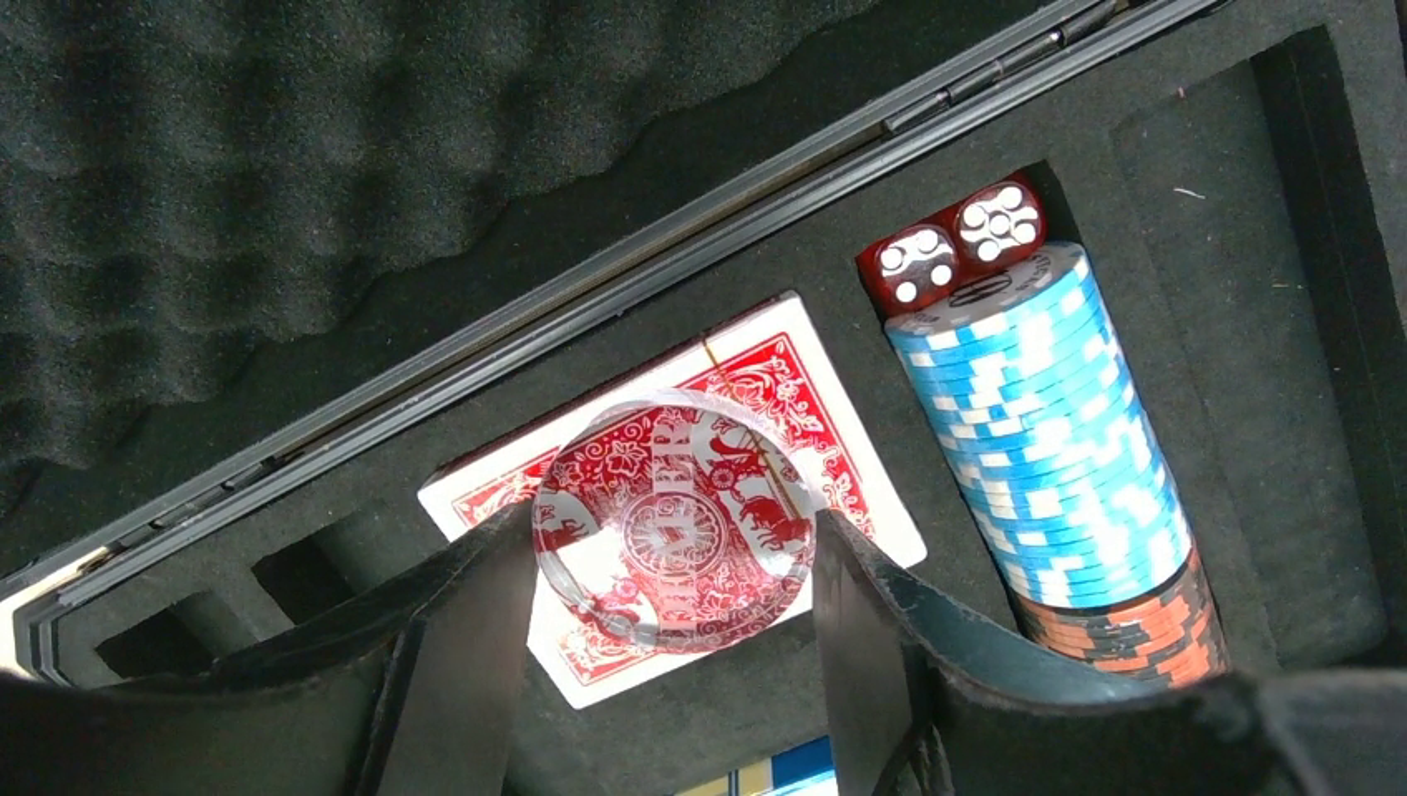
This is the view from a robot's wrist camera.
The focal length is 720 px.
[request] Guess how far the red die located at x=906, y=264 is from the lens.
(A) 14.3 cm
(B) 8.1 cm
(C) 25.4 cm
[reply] A
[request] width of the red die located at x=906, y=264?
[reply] 1.8 cm.
